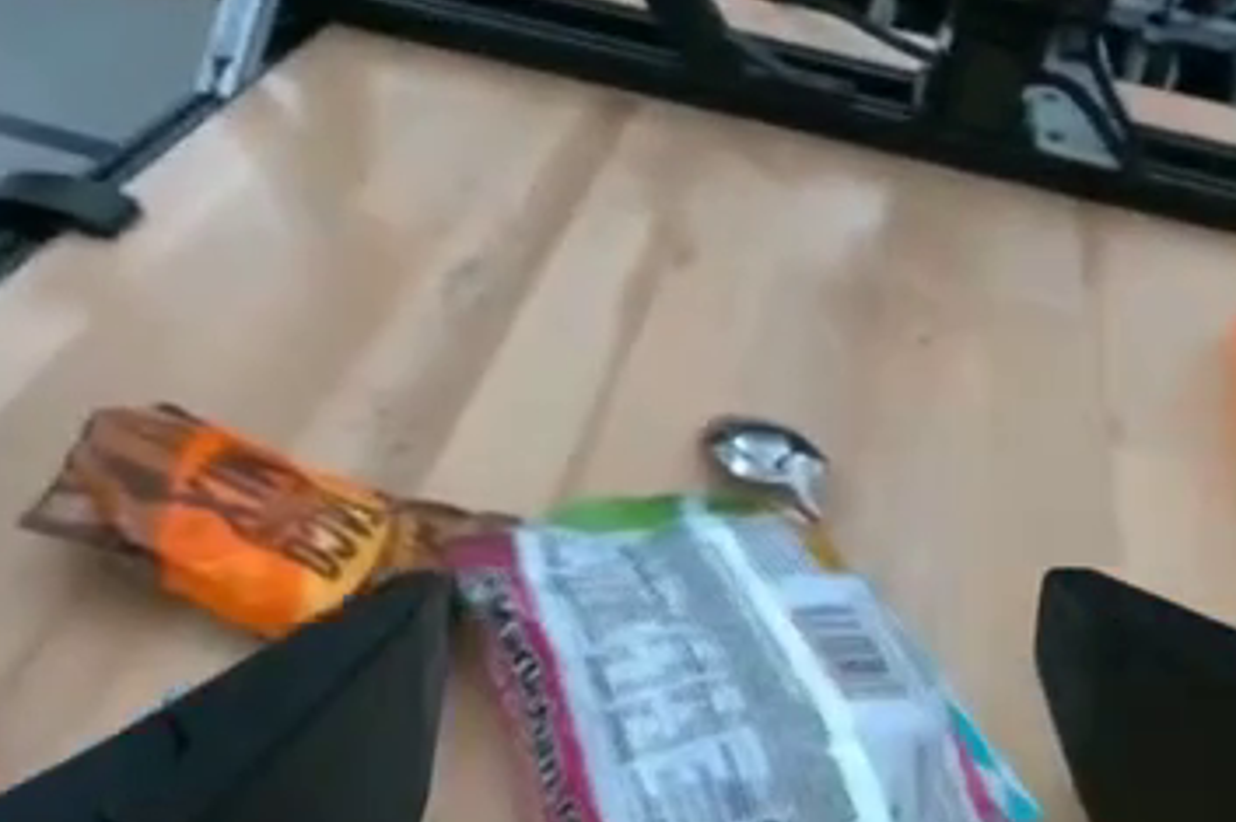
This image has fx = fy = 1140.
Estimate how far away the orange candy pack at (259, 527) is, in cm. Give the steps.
Physical span ≈ 5.2 cm
Edges: (227, 623), (284, 457)
Span in pixels = √((284 - 227)² + (623 - 457)²) = 176 px
Distance = focal length × physical span / span in pixels = 1140 × 5.2 / 176 = 33.7 cm
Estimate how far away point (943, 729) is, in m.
0.291
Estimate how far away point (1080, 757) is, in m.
0.098
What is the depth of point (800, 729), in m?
0.262
